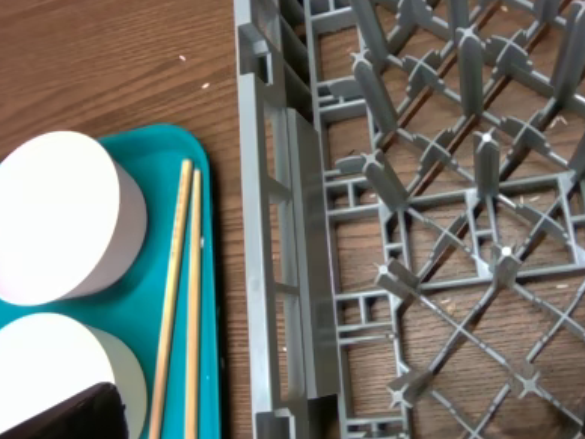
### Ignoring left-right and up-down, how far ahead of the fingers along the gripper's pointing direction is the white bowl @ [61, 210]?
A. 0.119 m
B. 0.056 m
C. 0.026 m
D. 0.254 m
D

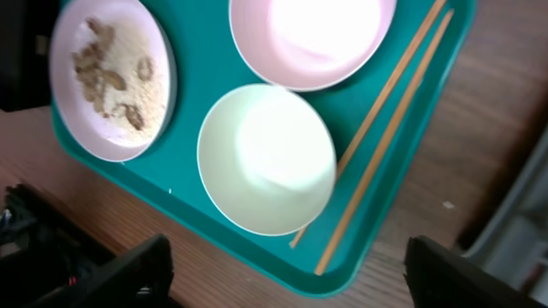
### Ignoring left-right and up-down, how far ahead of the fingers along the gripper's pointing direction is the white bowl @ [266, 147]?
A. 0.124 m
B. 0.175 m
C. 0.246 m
B

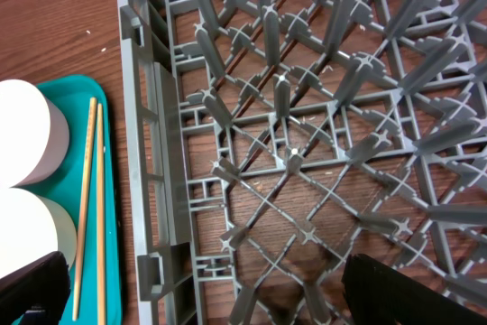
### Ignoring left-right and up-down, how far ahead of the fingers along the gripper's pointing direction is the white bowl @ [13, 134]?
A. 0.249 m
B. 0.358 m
A

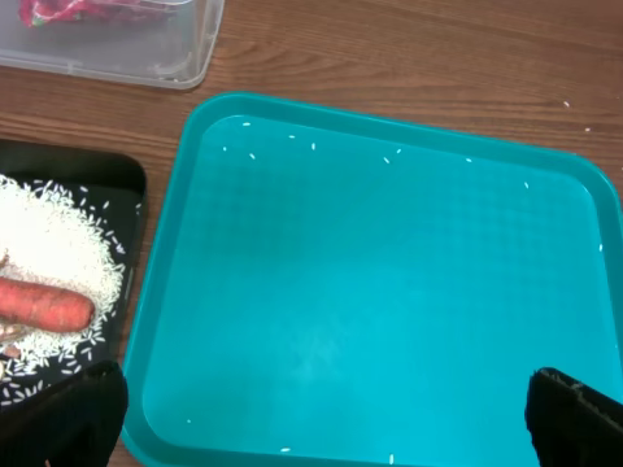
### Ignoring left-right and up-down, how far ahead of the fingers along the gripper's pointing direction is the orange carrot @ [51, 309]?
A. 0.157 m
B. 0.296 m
A

